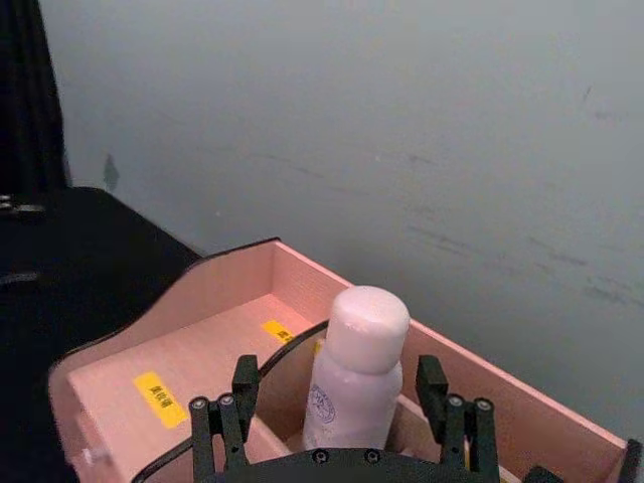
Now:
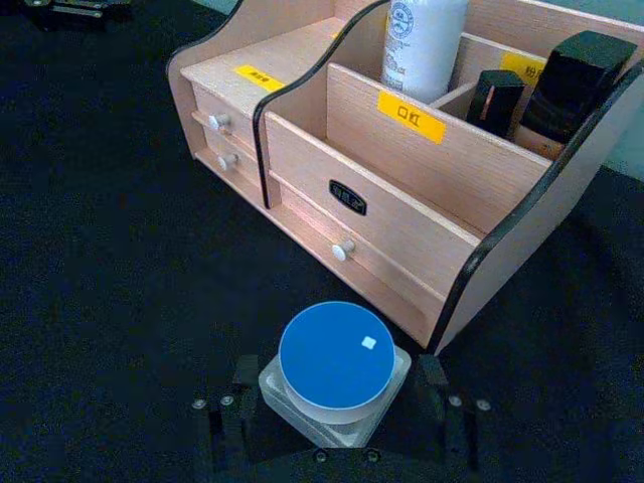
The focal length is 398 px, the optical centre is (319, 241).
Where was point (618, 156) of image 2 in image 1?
out of view
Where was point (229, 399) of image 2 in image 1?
on the gripper
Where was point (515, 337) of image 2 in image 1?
out of view
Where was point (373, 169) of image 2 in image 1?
out of view
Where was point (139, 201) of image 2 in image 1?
out of view
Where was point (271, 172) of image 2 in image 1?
out of view
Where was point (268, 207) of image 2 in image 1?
out of view
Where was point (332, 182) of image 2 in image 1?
out of view
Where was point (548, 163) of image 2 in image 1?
out of view
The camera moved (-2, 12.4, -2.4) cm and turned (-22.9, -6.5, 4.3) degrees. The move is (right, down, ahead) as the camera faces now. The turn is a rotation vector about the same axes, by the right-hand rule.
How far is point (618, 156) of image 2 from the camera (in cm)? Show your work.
Same point in image 1: out of view, so can't triangulate
Depth by eye ~ 36.1 cm
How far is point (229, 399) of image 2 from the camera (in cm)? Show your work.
Same point in image 1: it moves with the camera, so can't triangulate
Depth by eye ~ 13.4 cm
